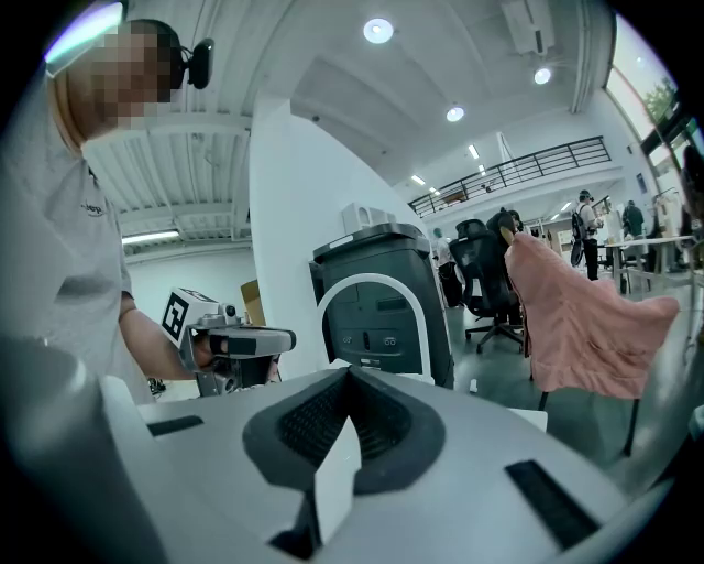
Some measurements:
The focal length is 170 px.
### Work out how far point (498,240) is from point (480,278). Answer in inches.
13.2 inches

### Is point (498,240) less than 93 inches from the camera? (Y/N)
Y

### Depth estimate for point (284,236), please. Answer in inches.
31.2 inches

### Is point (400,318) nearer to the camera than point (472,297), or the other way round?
point (400,318)

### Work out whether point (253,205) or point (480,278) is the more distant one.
point (480,278)

